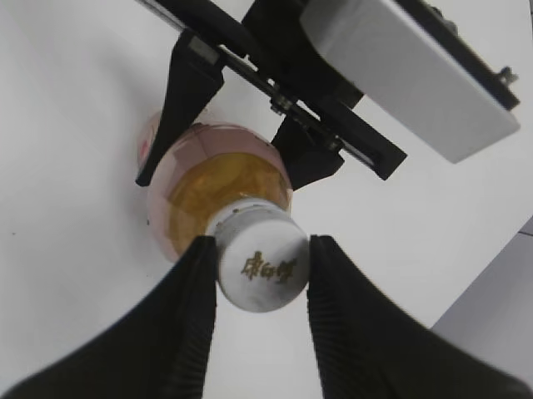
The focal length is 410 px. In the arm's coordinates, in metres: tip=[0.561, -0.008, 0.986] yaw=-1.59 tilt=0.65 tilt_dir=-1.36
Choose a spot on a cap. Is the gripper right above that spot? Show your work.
Cap: pixel (262, 268)
Going straight down, the gripper lands at: (264, 269)
Offset right in the picture ≈ -0.004 m
Offset up in the picture ≈ 0.005 m
Picture right, in the arm's axes = (cos(yaw), sin(yaw)) = (cos(-1.59), sin(-1.59)) = (-0.019, -1.000)
Picture up, in the arm's axes = (-sin(yaw), cos(yaw)) = (1.000, -0.019)
Move = offset right × picture right + offset up × picture up = -0.004 × (-0.019, -1.000) + 0.005 × (1.000, -0.019) = (0.005, 0.004) m
New position = tip + move = (0.561, -0.008) + (0.005, 0.004) = (0.566, -0.004) m
Distance to move = √(0.005² + 0.004²) = 0.006 m
Lined up (within 0.02 m)? 0.006 < 0.02, so yes
